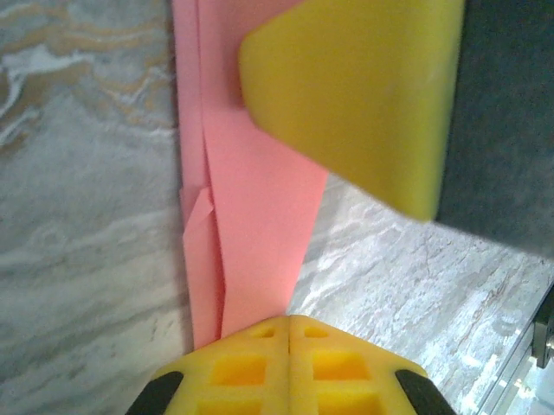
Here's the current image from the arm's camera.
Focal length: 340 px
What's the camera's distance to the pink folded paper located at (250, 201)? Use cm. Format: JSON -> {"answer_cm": 7.4}
